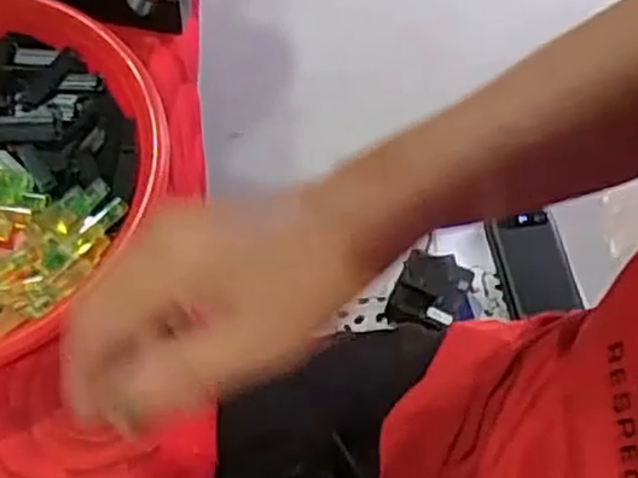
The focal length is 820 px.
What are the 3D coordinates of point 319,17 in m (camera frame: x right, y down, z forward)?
(-0.001, -0.461, 1.733)

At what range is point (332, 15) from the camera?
1744 mm

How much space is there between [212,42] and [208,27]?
2.8 cm

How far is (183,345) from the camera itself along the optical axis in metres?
0.28

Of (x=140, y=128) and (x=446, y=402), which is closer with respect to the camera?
(x=446, y=402)

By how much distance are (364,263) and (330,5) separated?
151.5 cm

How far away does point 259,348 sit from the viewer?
286 millimetres

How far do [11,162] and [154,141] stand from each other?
79 mm

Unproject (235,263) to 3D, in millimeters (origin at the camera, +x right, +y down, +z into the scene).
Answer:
(-30, 9, 286)

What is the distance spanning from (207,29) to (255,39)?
91 millimetres

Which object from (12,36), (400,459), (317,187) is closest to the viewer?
(317,187)

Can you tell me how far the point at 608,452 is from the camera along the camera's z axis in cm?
29.0

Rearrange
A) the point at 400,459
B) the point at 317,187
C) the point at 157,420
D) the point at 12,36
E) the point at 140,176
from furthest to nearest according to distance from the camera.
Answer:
the point at 12,36 → the point at 140,176 → the point at 400,459 → the point at 317,187 → the point at 157,420

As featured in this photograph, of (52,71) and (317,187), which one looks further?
(52,71)

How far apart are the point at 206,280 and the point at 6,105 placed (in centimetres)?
23.8

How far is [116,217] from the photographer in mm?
422

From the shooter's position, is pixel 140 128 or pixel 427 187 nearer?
pixel 427 187

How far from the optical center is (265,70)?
119.8cm

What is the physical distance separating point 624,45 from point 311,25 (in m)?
1.39

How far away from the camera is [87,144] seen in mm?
444

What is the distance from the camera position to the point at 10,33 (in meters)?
0.49

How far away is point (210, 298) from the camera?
283mm

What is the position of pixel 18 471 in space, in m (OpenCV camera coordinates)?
(-0.139, 0.108, 0.364)
